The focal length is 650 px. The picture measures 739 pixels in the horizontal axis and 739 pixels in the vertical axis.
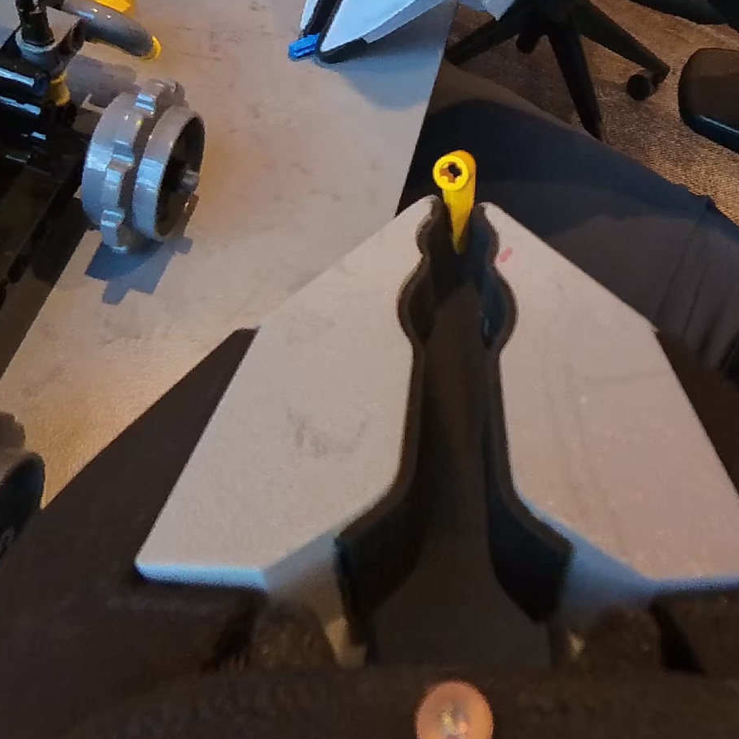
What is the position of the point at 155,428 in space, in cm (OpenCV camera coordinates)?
(-2.5, 0.6, 8.6)

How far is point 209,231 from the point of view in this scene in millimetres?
171

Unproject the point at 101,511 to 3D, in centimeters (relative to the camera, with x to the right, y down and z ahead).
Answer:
(-2.8, 1.4, 7.8)

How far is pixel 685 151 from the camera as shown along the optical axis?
1288 mm

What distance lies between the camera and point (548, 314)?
95 millimetres

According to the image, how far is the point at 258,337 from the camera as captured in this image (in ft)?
0.319

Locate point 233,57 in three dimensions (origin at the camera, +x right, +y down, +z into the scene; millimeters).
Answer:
(-41, -98, 196)

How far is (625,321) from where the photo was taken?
0.303ft

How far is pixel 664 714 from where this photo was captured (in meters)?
0.052

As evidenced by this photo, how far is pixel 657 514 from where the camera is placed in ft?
0.227

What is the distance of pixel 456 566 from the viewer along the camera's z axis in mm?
183

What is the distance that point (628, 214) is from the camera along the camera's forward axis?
13.24 inches
